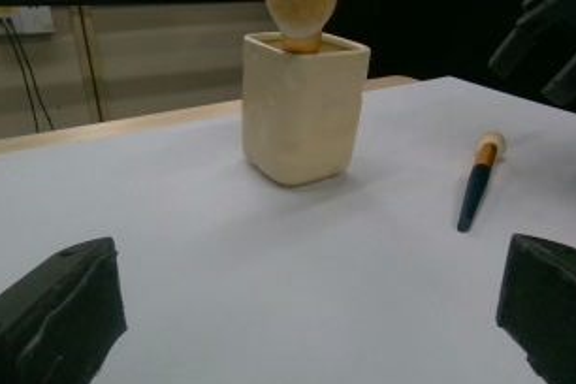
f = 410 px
What's the minimum gripper opening that fits around the cream square cup?
A: 4.3 centimetres
B: 14.4 centimetres
C: 9.6 centimetres
D: 6.4 centimetres
Answer: C: 9.6 centimetres
Give me the depth of the cream square cup.
A: 47.4 centimetres
B: 18.4 centimetres
C: 29.5 centimetres
Answer: C: 29.5 centimetres
